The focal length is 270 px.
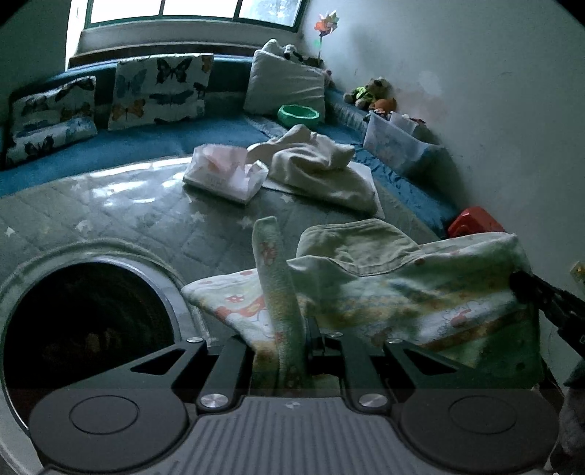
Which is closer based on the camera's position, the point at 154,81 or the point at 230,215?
the point at 230,215

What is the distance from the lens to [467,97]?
44.84 inches

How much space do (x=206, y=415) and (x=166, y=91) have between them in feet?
5.69

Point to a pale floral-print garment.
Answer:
(384, 292)

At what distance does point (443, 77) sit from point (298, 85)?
988 mm

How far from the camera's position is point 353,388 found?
65mm

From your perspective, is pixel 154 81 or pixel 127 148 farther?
pixel 154 81

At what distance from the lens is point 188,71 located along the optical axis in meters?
1.27

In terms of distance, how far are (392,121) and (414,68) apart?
0.50 metres

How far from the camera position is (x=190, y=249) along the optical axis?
1.080ft

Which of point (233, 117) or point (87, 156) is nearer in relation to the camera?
point (87, 156)

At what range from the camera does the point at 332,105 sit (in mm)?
1772

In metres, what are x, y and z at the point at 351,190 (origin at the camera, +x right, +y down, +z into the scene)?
(0.106, -0.122, 0.484)

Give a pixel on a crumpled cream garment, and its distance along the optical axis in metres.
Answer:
(318,164), 0.481 metres

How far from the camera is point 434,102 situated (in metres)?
1.32

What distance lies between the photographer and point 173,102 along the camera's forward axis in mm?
1307

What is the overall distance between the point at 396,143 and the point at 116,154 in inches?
58.13

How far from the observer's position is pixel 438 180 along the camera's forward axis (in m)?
1.48

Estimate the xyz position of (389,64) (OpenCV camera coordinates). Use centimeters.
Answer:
(67.1, -135.8, 148.1)
